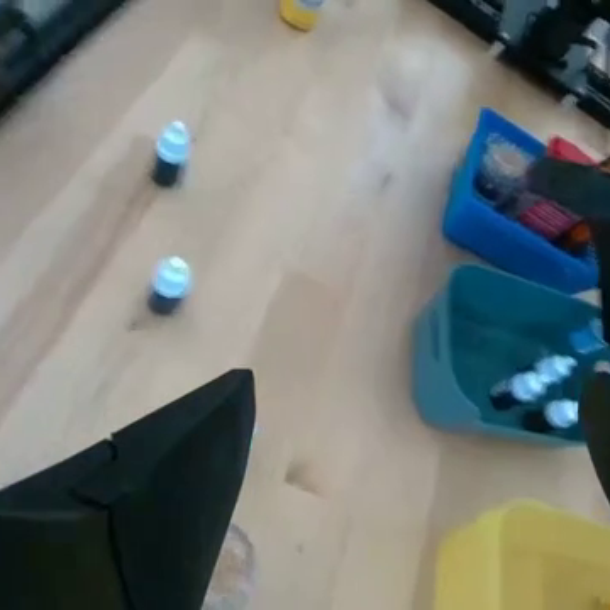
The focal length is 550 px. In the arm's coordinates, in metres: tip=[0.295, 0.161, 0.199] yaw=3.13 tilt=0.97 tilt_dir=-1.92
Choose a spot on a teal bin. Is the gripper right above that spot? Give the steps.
Teal bin: pixel (497, 321)
Going straight down, the gripper lands at: (206, 532)
Gap right in the picture ≈ 0.185 m
Gap up in the picture ≈ 0.154 m
Picture right, in the arm's axes = (cos(yaw), sin(yaw)) = (cos(3.13), sin(3.13)) = (-1.000, 0.012)
Picture up, in the arm's axes = (-sin(yaw), cos(yaw)) = (-0.012, -1.000)
Move = gap right × picture right + gap up × picture up = 0.185 × (-1.000, 0.012) + 0.154 × (-0.012, -1.000) = (-0.187, -0.152) m
Goal = tip + move = (0.295, 0.161) + (-0.187, -0.152) = (0.108, 0.009) m
Length of the move = √((-0.187)² + (-0.152)²) = 0.241 m
Lined up (within 0.02 m)? 0.241 ≥ 0.02, so no
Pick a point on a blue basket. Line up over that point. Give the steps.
Blue basket: pixel (482, 231)
Going straight down, the gripper lands at: (206, 532)
Gap right in the picture ≈ 0.170 m
Gap up in the picture ≈ 0.223 m
Picture right, in the arm's axes = (cos(yaw), sin(yaw)) = (cos(3.13), sin(3.13)) = (-1.000, 0.012)
Picture up, in the arm's axes = (-sin(yaw), cos(yaw)) = (-0.012, -1.000)
Move = gap right × picture right + gap up × picture up = 0.170 × (-1.000, 0.012) + 0.223 × (-0.012, -1.000) = (-0.173, -0.221) m
Goal = tip + move = (0.295, 0.161) + (-0.173, -0.221) = (0.122, -0.060) m
Length of the move = √((-0.173)² + (-0.221)²) = 0.281 m
Already lined up (within 0.02 m)? 0.281 ≥ 0.02, so no
